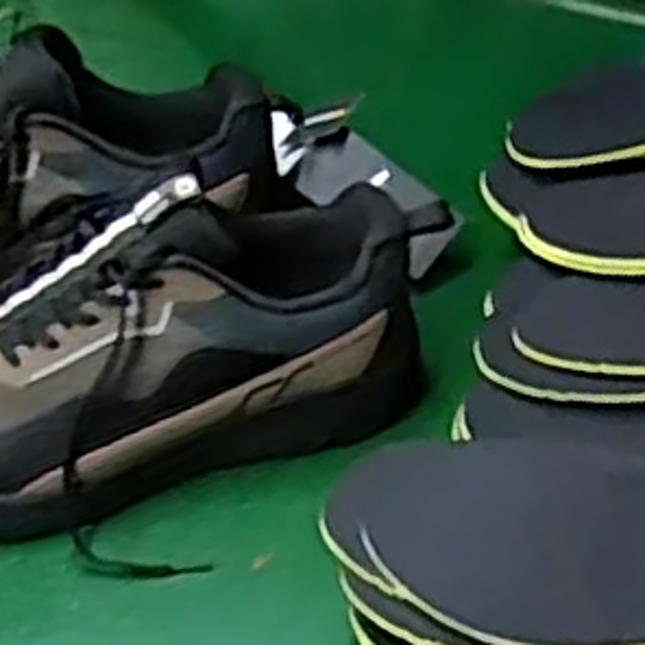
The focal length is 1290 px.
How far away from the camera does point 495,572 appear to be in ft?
1.82

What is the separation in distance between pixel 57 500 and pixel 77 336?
0.09 meters

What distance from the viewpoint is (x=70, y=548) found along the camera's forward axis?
681 millimetres

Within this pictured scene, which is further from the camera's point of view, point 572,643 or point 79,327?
point 79,327

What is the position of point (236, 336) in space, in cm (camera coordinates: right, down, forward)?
(-4.3, 0.7, 66.0)

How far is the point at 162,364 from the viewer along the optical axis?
25.81 inches

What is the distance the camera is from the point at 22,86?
0.72 meters

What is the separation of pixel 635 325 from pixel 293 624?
23.9 cm

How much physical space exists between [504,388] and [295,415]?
11.4 cm

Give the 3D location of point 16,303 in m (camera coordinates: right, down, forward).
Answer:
(-0.153, -0.010, 0.672)

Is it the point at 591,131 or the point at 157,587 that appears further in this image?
the point at 591,131

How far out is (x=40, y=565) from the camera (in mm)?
675

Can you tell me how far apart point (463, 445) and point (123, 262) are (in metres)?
0.19

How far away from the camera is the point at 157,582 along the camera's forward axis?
67.0cm

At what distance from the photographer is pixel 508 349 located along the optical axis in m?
0.70

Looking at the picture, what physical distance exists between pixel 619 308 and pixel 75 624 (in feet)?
1.07

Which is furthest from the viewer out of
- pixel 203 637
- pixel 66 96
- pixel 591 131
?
pixel 591 131

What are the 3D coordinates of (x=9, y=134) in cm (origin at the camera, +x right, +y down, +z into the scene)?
(-16.8, -10.3, 71.9)

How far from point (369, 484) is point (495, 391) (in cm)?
10.9

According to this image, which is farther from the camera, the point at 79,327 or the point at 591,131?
the point at 591,131

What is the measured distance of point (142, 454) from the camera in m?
0.68

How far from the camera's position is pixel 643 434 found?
638 millimetres

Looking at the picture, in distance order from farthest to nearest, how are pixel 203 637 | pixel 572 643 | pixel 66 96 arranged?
pixel 66 96 > pixel 203 637 > pixel 572 643
